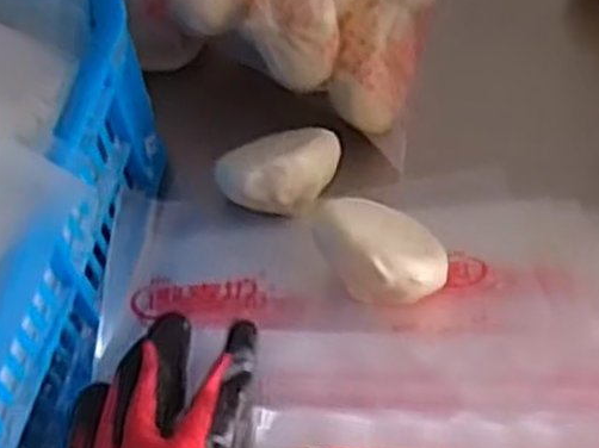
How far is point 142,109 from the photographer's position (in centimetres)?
57.8

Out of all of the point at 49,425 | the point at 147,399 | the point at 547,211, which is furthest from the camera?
the point at 547,211

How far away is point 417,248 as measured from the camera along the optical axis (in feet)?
1.690

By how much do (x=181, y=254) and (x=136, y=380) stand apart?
12.3 centimetres

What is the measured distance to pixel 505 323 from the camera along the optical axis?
513 millimetres

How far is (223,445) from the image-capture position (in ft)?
1.417

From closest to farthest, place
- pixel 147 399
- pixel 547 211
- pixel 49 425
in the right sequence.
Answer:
1. pixel 147 399
2. pixel 49 425
3. pixel 547 211

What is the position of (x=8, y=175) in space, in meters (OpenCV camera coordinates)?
(-0.134, -0.023, 0.435)

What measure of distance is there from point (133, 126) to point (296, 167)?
0.100m

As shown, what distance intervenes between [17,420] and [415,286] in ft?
0.693

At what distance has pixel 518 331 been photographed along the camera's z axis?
50.7 cm

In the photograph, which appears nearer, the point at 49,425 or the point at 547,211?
the point at 49,425

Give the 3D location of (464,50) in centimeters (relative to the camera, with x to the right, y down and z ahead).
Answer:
(37.5, -39.4, 209.3)

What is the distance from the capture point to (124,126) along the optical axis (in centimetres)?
53.8

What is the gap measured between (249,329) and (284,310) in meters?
0.071

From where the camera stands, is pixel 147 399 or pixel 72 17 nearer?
pixel 147 399

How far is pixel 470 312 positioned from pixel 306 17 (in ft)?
0.648

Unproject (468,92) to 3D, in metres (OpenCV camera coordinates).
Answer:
(0.387, -0.302, 2.121)

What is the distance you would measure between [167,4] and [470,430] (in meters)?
0.315

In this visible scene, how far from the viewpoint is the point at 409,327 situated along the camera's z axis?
0.519 m

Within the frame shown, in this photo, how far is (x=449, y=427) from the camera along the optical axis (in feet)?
1.545

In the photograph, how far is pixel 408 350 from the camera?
502 mm

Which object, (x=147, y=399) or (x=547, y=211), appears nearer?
(x=147, y=399)
